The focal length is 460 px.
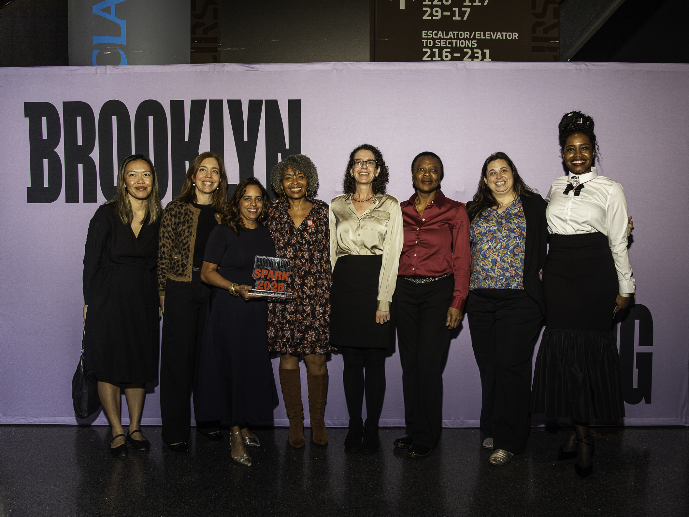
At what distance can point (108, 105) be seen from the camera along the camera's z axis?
370 centimetres

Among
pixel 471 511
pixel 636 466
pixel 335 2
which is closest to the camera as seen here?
pixel 471 511

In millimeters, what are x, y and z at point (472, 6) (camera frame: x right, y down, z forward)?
(1301, -2574, 4653)

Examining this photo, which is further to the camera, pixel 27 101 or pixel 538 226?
pixel 27 101

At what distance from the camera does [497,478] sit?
2791 mm

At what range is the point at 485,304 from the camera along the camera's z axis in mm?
3043

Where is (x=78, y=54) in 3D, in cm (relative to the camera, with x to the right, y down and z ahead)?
(-223, -171, 382)

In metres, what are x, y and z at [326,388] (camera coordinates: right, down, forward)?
(-0.13, 0.92, 3.24)

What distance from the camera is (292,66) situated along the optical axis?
3.66 meters

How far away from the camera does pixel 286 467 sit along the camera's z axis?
2.92 meters

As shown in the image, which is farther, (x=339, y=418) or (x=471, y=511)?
(x=339, y=418)

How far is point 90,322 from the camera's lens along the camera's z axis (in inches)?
122

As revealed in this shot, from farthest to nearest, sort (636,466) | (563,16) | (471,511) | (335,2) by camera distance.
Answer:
(563,16) → (335,2) → (636,466) → (471,511)

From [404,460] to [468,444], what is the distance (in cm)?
58

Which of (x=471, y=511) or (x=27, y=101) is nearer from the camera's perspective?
(x=471, y=511)

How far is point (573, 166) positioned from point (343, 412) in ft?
8.12

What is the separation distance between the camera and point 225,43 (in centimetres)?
477

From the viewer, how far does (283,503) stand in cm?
250

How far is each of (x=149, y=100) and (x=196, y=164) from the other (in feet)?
3.25

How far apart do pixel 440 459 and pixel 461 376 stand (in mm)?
795

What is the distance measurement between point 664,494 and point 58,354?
14.2 feet

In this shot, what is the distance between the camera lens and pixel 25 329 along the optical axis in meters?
3.70

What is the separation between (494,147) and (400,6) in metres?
2.06
